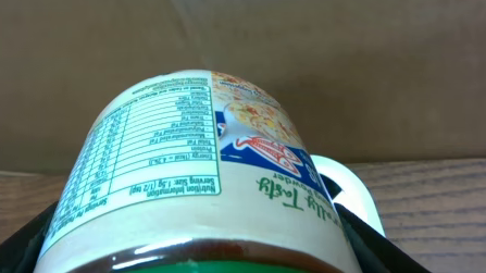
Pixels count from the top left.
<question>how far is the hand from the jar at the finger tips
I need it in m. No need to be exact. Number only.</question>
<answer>0.04</answer>
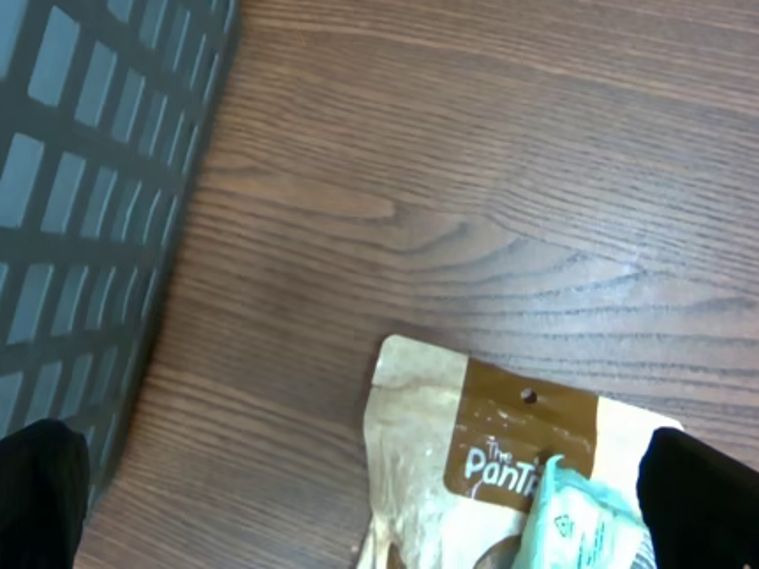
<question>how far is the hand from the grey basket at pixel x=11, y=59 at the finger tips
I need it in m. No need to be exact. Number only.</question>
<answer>0.13</answer>
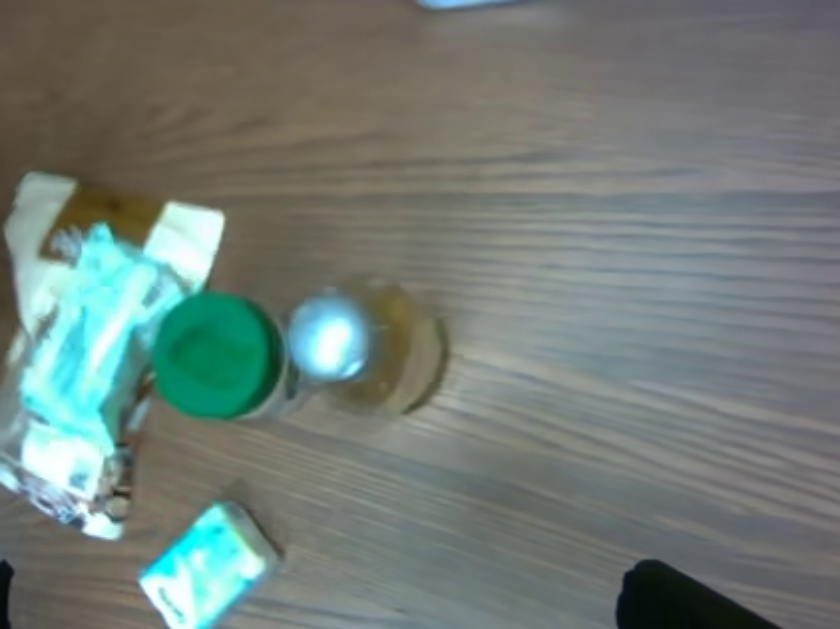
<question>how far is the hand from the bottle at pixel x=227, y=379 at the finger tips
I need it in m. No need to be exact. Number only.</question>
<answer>0.24</answer>
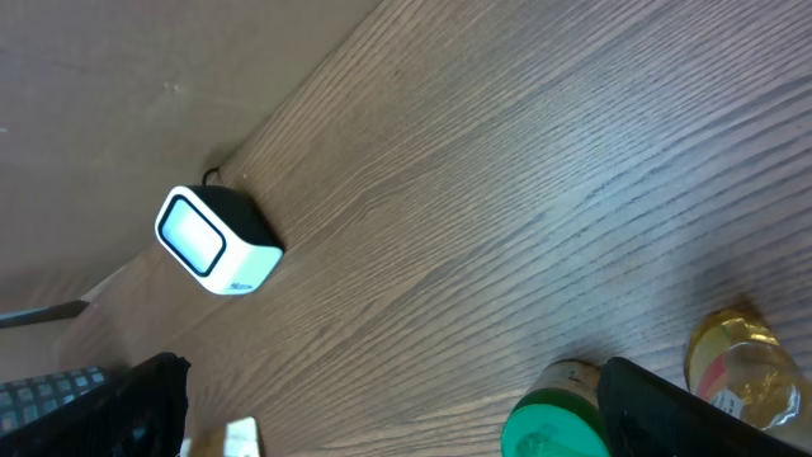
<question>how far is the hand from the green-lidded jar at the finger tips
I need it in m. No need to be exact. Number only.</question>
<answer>0.19</answer>
